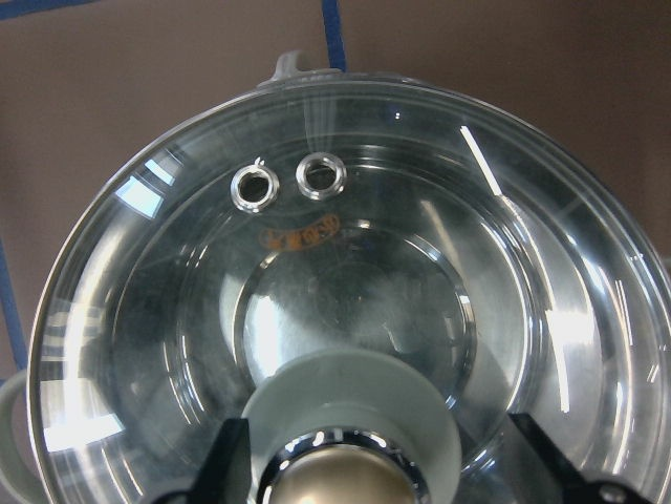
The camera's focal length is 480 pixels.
Looking at the surface at (x=423, y=281) and the surface at (x=607, y=22), the camera sits closer to the surface at (x=423, y=281).
Between the surface at (x=199, y=192) and the surface at (x=536, y=453), the one that comes first in depth is the surface at (x=536, y=453).
As far as I can tell, the surface at (x=293, y=370) is 149 mm from the camera.
Depth-wise, of the surface at (x=423, y=424) and the surface at (x=12, y=75), the nearer is the surface at (x=423, y=424).
